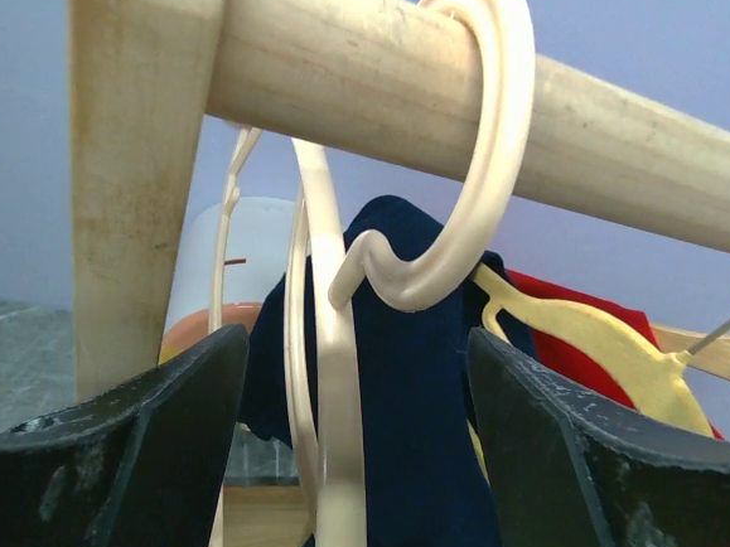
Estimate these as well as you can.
Query: Estimate the distance between the camera and the point at (x=483, y=342).
A) 15.9 in B) 3.3 in C) 5.6 in D) 9.4 in
Result: C
Query: Give the depth of the point at (x=199, y=546) relative to the camera.
A) 2.3 in B) 7.4 in C) 1.3 in D) 4.1 in
Result: D
Query: in the picture how much farther away the point at (x=25, y=313) is than the point at (x=478, y=4)
A) 41.4 in B) 5.6 in C) 21.2 in D) 10.8 in
Result: C
Query: Which has the lower depth value, the point at (x=30, y=184) or the point at (x=686, y=415)?
A) the point at (x=686, y=415) B) the point at (x=30, y=184)
Result: A
Query: Determine whether the point at (x=131, y=540) is located at a distance greater than 5 in from the camera.
A) No B) Yes
Result: A
